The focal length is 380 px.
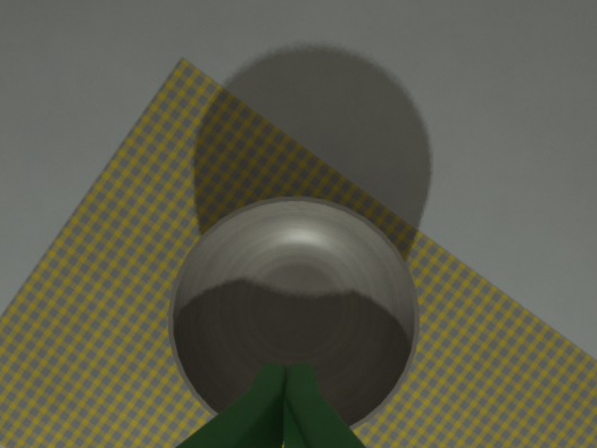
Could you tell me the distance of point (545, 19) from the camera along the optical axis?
0.27 metres

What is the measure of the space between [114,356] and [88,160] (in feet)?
0.46

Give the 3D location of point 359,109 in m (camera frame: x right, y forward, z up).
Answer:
(0.044, 0.268, 0.080)

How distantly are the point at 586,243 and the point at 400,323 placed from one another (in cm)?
15.3

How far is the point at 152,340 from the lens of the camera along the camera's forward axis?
0.27 metres

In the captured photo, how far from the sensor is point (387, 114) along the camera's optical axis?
268 mm

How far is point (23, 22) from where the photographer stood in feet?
0.90

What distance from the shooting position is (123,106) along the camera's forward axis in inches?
10.75

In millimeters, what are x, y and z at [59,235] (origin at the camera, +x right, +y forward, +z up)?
(-168, 274, -9)

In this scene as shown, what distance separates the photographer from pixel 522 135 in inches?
10.43

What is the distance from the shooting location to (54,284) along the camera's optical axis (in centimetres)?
27.4

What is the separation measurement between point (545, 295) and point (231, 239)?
0.748 feet

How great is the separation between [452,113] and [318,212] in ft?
0.40

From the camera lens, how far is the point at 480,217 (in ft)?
0.87
